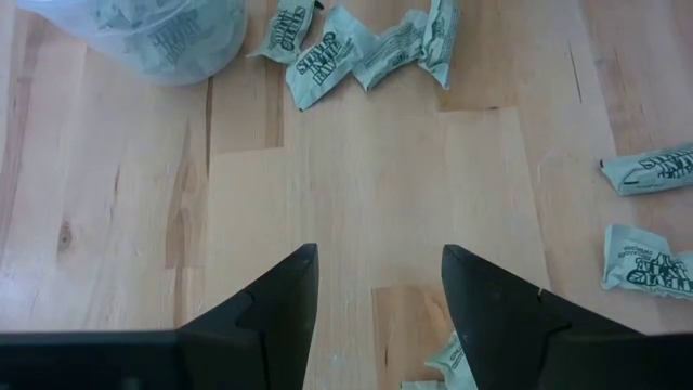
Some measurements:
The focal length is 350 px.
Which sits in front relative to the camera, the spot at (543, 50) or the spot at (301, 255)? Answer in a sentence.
The spot at (301, 255) is nearer.
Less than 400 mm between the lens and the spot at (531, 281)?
yes
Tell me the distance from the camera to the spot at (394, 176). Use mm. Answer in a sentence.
That's 190 mm.
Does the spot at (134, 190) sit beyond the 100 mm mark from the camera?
yes
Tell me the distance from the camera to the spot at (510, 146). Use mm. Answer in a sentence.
The spot at (510, 146) sits about 188 mm away.
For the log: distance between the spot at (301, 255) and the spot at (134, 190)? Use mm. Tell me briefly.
Close to 152 mm.
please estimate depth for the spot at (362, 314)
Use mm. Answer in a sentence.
The spot at (362, 314) sits about 174 mm away.
